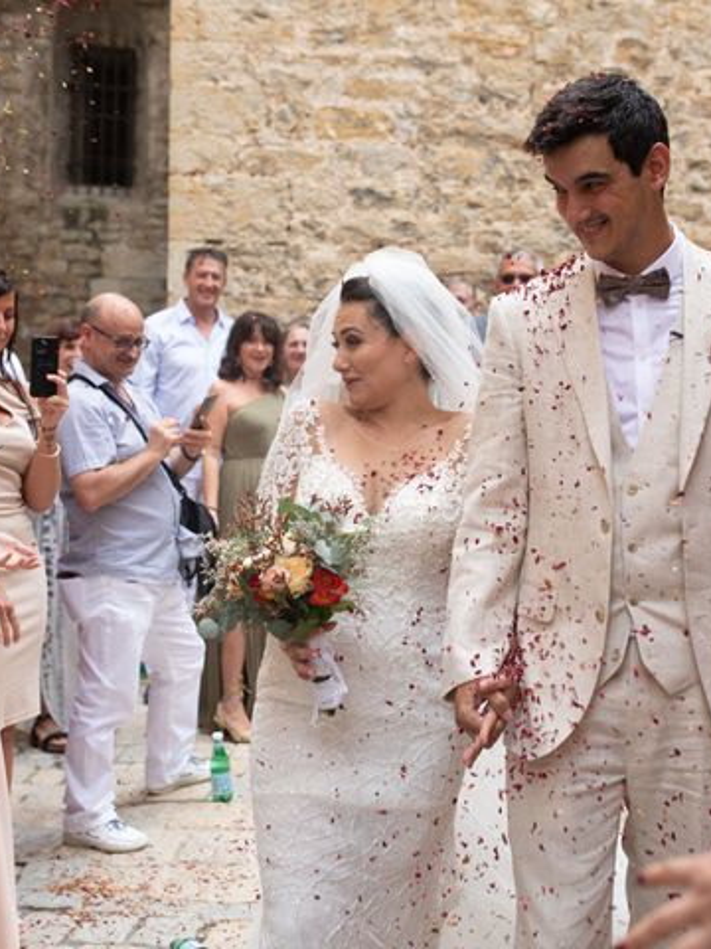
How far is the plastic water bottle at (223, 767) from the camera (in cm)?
723.4
